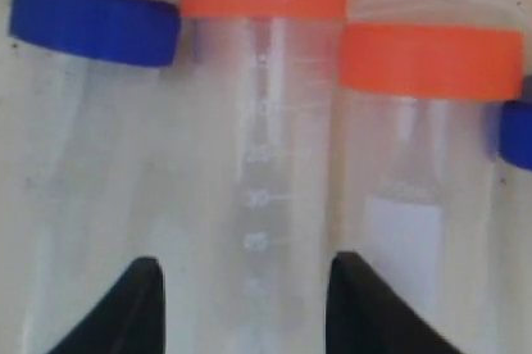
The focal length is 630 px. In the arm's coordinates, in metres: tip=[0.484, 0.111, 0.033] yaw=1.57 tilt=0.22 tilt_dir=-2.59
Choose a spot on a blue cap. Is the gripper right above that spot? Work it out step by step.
Blue cap: at (58, 16)
Spot straight below the gripper: (255, 262)
Offset right in the picture: about -0.036 m
Offset up in the picture: about 0.052 m
Picture right, in the arm's axes = (cos(yaw), sin(yaw)) = (cos(1.57), sin(1.57)) = (0.001, 1.000)
Picture up, in the arm's axes = (-sin(yaw), cos(yaw)) = (-1.000, 0.001)
Move = offset right * picture right + offset up * picture up = -0.036 * (0.001, 1.000) + 0.052 * (-1.000, 0.001) = (-0.052, -0.036) m
Goal = tip + move = (0.484, 0.111) + (-0.052, -0.036) = (0.432, 0.075) m
Length of the move = sqrt((-0.052)^2 + (-0.036)^2) = 0.063 m
Lined up (within 0.02 m)? 0.063 >= 0.02, so no
